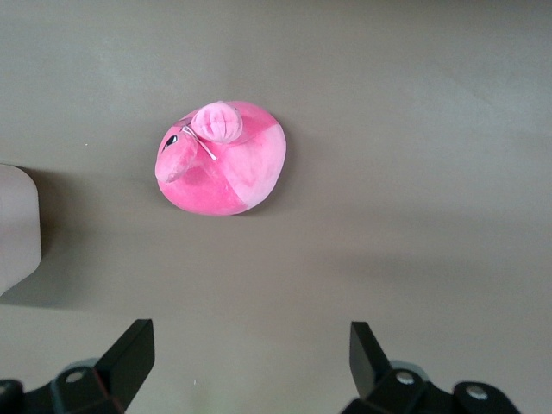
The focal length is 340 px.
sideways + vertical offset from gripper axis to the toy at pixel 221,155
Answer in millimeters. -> 55 mm to the left; 95 mm up.
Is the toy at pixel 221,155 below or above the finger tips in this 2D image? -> Above.
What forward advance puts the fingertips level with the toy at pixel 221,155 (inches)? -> 9.7 in.
